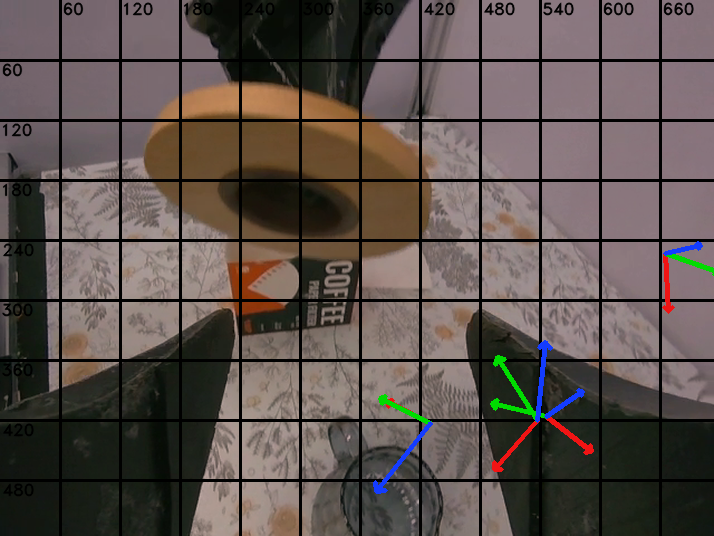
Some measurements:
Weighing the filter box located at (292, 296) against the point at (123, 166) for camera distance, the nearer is the filter box located at (292, 296).
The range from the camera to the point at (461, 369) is 51 cm.
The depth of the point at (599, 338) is 56 cm.
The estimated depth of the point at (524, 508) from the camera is 10 cm.
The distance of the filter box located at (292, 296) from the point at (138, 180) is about 35 cm.
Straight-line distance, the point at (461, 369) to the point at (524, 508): 42 cm.
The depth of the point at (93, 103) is 64 cm.
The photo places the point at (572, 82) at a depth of 61 cm.
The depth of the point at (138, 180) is 64 cm.
